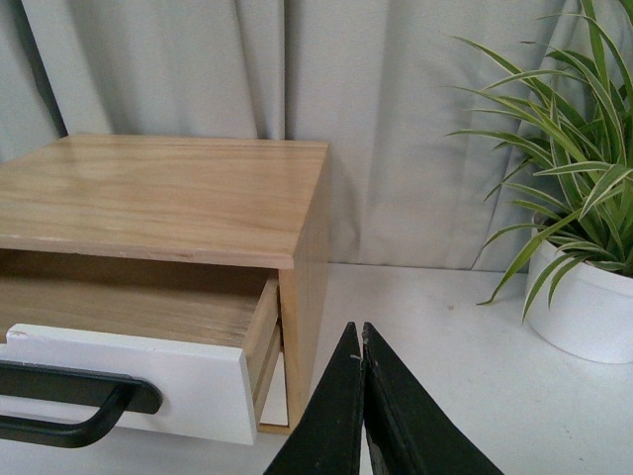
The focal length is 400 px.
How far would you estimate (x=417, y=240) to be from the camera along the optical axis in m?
0.590

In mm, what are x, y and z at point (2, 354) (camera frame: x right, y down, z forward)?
(-186, 66, 230)

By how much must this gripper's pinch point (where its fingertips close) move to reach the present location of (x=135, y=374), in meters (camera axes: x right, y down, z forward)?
(-0.110, 0.052, 0.119)

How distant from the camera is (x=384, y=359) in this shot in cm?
8.2

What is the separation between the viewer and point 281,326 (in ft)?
0.991

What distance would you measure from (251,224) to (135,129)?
34.5 cm

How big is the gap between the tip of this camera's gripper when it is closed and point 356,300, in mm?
460

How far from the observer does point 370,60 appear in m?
0.446

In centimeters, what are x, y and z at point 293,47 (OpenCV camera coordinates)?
(-2.7, -22.3, 44.8)

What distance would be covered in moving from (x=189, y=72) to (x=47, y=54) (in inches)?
6.93

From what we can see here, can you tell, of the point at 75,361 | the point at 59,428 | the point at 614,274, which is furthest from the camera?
the point at 614,274

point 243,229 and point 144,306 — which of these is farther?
point 144,306

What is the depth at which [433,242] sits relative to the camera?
58.9 cm

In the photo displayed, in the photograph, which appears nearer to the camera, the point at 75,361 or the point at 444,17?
the point at 75,361

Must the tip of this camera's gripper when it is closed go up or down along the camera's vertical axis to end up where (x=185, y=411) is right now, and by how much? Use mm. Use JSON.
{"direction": "down", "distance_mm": 77}

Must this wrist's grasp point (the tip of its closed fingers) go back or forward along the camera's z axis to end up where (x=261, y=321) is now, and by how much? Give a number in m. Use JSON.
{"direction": "forward", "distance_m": 0.153}

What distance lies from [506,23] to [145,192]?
0.419m

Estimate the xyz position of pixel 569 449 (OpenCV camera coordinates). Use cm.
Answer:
(24.1, 19.8, 37.2)

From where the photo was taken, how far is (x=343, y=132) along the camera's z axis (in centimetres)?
49.6

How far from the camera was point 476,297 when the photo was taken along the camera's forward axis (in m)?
0.556

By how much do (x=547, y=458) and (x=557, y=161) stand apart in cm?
28.8

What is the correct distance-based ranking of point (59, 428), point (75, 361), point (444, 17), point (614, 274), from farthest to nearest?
point (444, 17) → point (614, 274) → point (75, 361) → point (59, 428)

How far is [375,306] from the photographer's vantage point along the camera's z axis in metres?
0.544

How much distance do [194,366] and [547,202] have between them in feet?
1.453

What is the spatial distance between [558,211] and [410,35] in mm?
263

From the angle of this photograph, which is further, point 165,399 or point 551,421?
point 551,421

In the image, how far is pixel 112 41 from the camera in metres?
0.477
